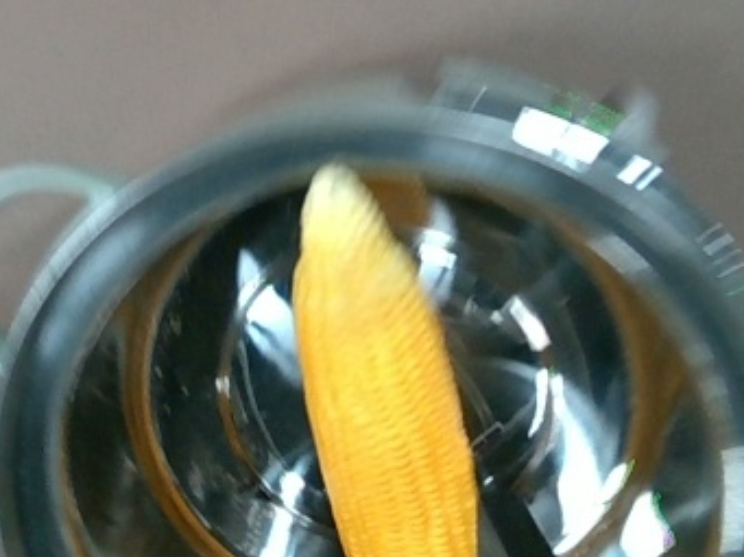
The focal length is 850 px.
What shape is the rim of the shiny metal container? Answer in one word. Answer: Round
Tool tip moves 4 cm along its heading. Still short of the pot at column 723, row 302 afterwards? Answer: Yes
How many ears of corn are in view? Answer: There is one ear of corn.
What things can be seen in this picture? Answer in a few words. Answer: An ear of corn and a shiny metal pot
